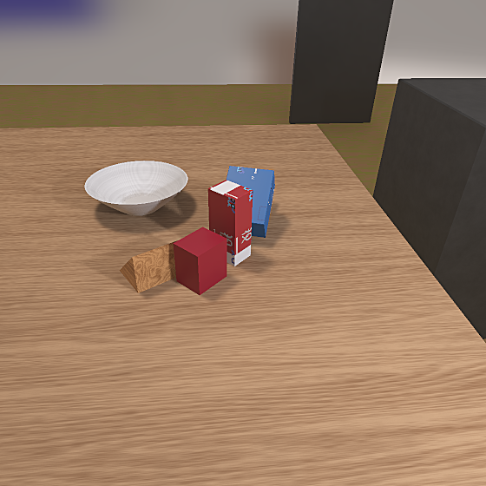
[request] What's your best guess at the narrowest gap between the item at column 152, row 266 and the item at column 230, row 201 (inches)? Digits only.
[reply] 2
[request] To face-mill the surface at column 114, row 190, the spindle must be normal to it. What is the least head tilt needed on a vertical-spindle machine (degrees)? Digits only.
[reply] 42
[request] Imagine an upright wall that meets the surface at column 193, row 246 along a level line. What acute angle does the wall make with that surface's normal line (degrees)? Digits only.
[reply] 0
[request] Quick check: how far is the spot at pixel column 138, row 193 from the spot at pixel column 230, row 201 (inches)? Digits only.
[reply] 9
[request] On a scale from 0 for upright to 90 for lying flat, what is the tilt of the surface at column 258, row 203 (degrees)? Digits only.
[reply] 57
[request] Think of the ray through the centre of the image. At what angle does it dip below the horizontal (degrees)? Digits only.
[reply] 34
